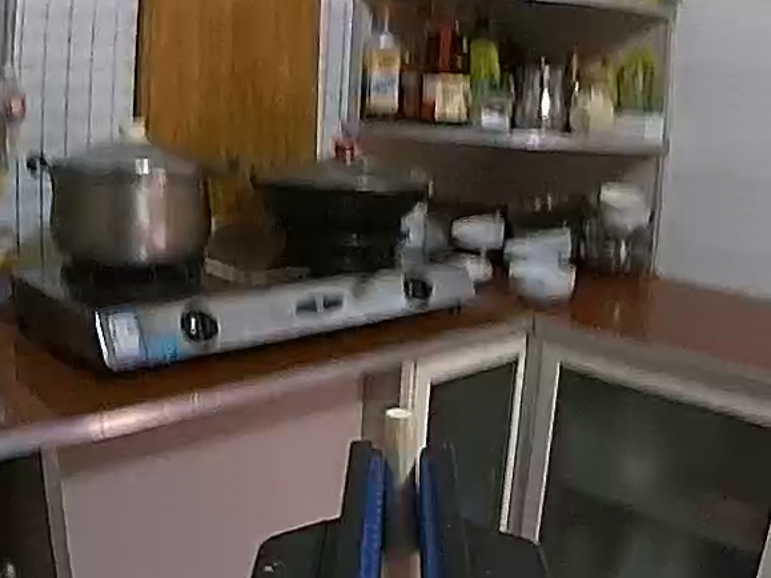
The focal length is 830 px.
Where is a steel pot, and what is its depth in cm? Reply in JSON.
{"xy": [128, 207], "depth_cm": 110.7}
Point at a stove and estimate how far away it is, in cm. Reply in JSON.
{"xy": [105, 321], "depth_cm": 97.6}
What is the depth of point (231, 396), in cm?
102.7
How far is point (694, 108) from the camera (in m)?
1.816
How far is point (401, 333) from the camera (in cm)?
131.6
